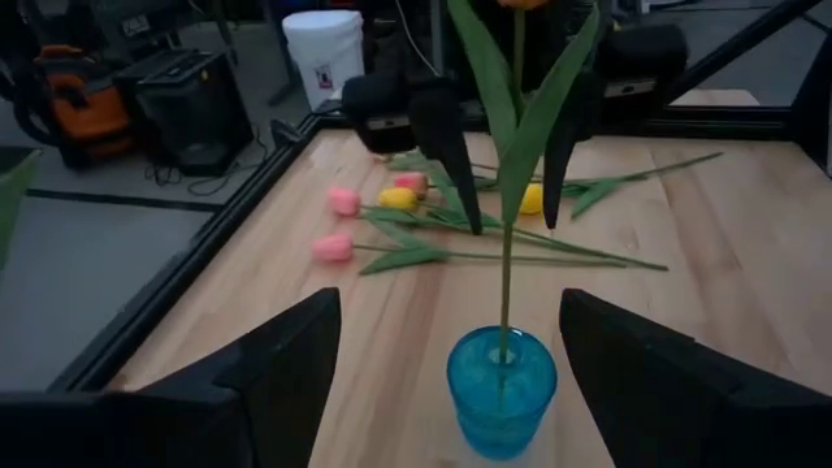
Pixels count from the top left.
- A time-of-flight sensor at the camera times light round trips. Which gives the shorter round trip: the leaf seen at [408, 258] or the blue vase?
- the blue vase
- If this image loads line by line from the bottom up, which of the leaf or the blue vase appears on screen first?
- the blue vase
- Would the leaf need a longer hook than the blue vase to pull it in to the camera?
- yes
